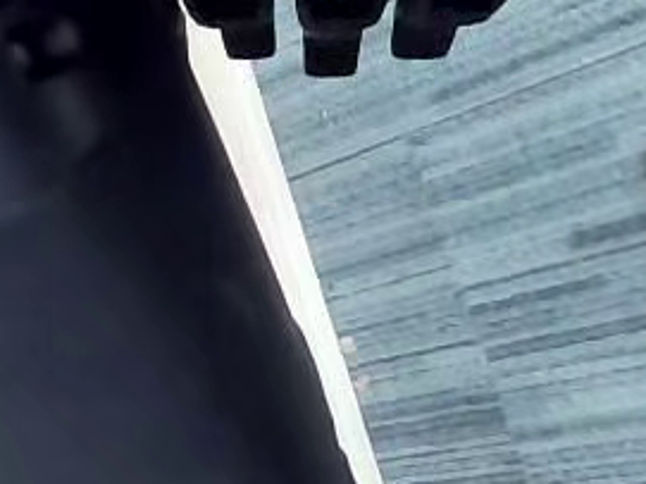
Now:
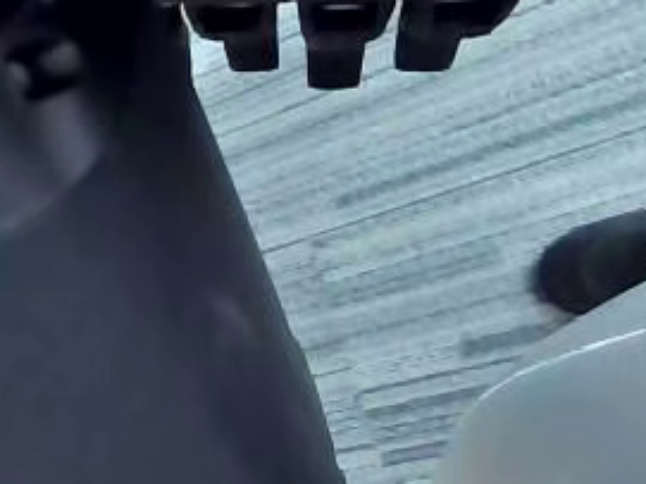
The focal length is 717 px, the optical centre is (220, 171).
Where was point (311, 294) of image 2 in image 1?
[407, 194]
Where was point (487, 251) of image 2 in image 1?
[600, 137]
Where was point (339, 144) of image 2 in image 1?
hidden
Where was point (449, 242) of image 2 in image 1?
[557, 130]
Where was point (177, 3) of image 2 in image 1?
on the gripper
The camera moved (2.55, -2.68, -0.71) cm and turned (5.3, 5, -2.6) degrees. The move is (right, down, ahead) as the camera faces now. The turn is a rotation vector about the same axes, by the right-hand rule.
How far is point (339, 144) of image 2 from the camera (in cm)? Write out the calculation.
Match in image 1: hidden, so can't triangulate
Depth: about 64.2 cm
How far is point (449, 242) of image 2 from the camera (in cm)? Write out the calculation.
Match in image 1: (557, 130)
Lens distortion: small
Corrected for the turn = (557, 130) rotated by (-5.3, -5, 2.6) degrees = (483, 210)
Shift in x = 483 - 449 = 34 px
Pixels from centre = 483 - 220 = 263 px
Depth = (focal length * move right - pixels from centre * move ahead) / shift = (717 * 2.55 - 263 * (-0.71)) / 34 = (1828.35 - (-186.73)) / 34 = 2015.08 / 34 = 59.3 cm
